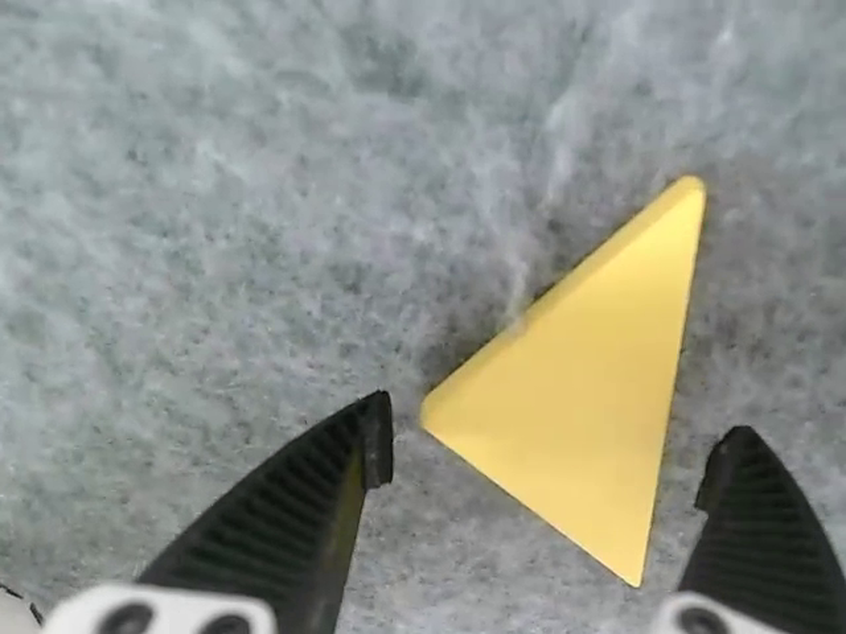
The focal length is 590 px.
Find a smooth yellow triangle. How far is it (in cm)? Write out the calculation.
Position in the image: (557, 410)
Edge pixels: (480, 351), (673, 383)
Span in the image = √((673 - 480)² + (383 - 351)²) = 196 px
Real span ≈ 3.7 cm
Depth = focal length · real span / span in the image = 590 · 3.7 / 196 = 11.1 cm
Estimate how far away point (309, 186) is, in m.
0.114
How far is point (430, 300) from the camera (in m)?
0.123
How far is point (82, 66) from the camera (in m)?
0.108
